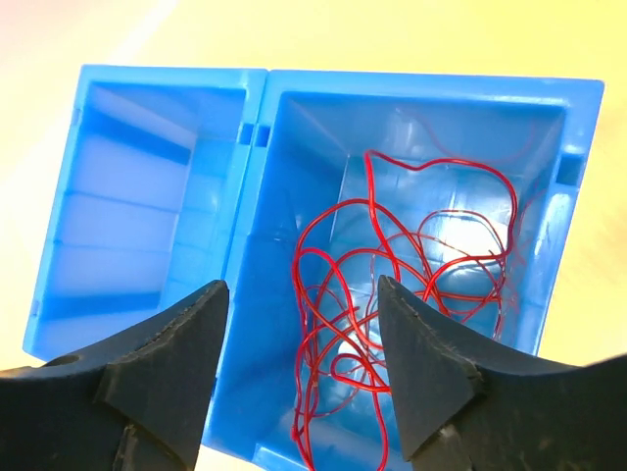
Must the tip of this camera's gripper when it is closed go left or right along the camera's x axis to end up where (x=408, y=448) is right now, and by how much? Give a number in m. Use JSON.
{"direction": "right", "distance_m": 0.030}

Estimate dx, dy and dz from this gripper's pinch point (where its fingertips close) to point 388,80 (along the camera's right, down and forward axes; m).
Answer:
(0.039, -0.092, 0.030)

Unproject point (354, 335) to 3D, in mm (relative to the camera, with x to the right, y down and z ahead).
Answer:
(29, 71, 286)

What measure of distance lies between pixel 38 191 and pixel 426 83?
462 millimetres

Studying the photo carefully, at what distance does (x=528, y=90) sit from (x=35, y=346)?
32.8cm

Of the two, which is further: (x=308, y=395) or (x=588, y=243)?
(x=308, y=395)

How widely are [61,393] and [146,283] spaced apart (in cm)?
30.8

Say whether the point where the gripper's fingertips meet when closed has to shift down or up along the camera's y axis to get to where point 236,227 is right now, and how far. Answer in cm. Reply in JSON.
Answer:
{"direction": "up", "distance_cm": 2.5}

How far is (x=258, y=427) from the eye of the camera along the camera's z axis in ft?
0.818

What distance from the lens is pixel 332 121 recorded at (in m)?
0.229

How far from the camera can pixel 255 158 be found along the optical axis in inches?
8.04

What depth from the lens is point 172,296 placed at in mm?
353

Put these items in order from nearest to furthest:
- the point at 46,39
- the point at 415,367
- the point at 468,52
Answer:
1. the point at 415,367
2. the point at 468,52
3. the point at 46,39

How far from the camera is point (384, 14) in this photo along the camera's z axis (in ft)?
0.995

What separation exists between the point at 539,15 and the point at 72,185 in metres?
0.341

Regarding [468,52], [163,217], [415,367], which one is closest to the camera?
[415,367]

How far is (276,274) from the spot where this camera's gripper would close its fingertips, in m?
0.091

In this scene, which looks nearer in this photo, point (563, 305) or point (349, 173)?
point (563, 305)

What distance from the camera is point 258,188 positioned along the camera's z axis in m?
0.203

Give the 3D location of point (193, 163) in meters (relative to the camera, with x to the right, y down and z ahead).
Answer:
(-0.113, -0.069, 0.357)

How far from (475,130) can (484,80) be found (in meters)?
0.036

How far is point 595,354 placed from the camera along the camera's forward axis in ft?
0.765

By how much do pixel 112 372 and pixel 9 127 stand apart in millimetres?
489

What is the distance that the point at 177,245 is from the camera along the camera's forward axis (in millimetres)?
357

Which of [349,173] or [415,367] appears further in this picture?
[349,173]

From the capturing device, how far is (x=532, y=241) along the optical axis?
0.512 ft

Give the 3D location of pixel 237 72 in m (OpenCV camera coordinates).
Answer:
(-0.043, -0.092, 0.213)
